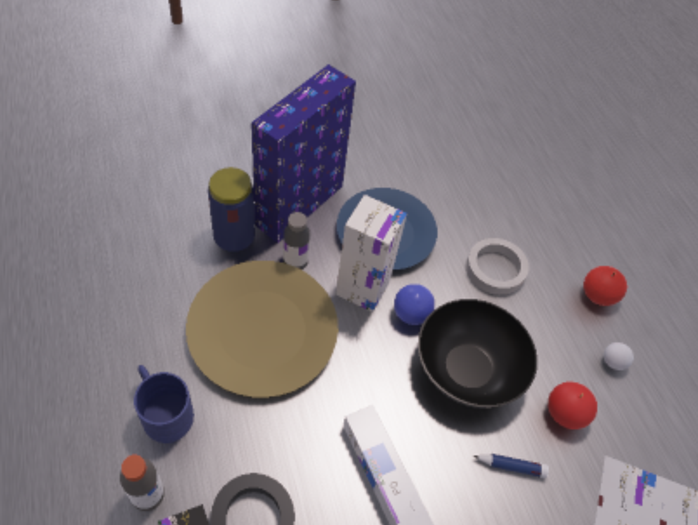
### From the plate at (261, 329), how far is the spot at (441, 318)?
11.5 inches

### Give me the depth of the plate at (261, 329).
45.4 inches

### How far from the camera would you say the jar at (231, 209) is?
44.3 inches

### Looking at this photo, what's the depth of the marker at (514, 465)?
41.7 inches

